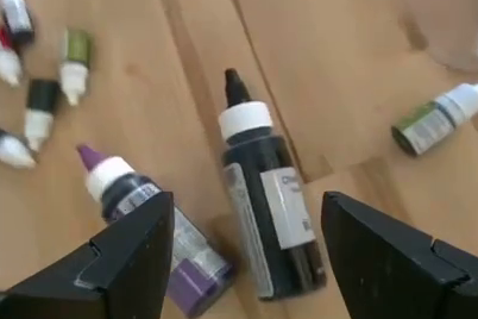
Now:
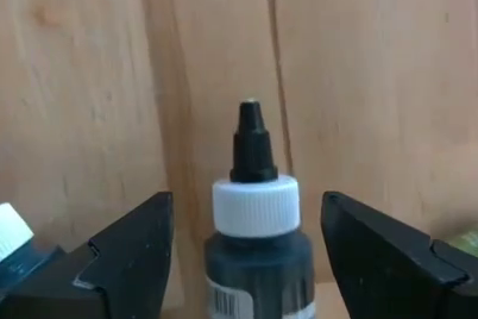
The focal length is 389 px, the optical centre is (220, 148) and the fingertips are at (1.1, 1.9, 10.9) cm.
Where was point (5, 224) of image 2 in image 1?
[117, 165]
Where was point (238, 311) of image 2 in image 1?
[236, 176]
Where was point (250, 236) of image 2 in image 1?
[239, 131]
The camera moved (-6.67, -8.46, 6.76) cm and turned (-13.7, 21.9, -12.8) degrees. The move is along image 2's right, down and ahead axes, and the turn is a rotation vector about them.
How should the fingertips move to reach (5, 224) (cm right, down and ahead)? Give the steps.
Match in image 1: (117, 165)
Lens distortion: small
Corrected for the turn = (117, 165) rotated by (13.7, -21.9, 12.8) degrees = (-66, 15)
Shift in y = 15 - 224 = -209 px
Pixels from centre = 15 - 148 = -133 px
Depth = (focal length × move down - pixels from centre × move ahead) / shift = (389 × (-8.46) - (-133) × 6.76) / (-209) = (-3290.94 - (-899.08)) / (-209) = -2391.86 / (-209) = 11.4 cm
Right of the camera = (x - centre x) × depth / focal length = (5 - 220) × 11.4 / 389 = -6.3 cm
Down from the camera = (y - centre y) × depth / focal length = (224 - 148) × 11.4 / 389 = 2.2 cm
Offset = (right, down, depth) - fingertips = (-6.3, 2.2, 11.4) - (1.1, 1.9, 10.9) = (-7.4, 0.3, 0.5) cm
Would the fingertips close on that exact spot? no
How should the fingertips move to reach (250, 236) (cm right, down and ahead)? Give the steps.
Match in image 1: (239, 131)
Lens distortion: small
Corrected for the turn = (239, 131) rotated by (13.7, -21.9, 12.8) degrees = (99, 18)
Shift in y = 18 - 236 = -218 px
Pixels from centre = 18 - 148 = -130 px
Depth = (focal length × move down - pixels from centre × move ahead) / shift = (389 × (-8.46) - (-130) × 6.76) / (-218) = (-3290.94 - (-878.8)) / (-218) = -2412.14 / (-218) = 11.1 cm
Right of the camera = (x - centre x) × depth / focal length = (250 - 220) × 11.1 / 389 = 0.9 cm
Down from the camera = (y - centre y) × depth / focal length = (236 - 148) × 11.1 / 389 = 2.5 cm
Offset = (right, down, depth) - fingertips = (0.9, 2.5, 11.1) - (1.1, 1.9, 10.9) = (-0.2, 0.6, 0.2) cm
Would the fingertips close on that exact spot? yes
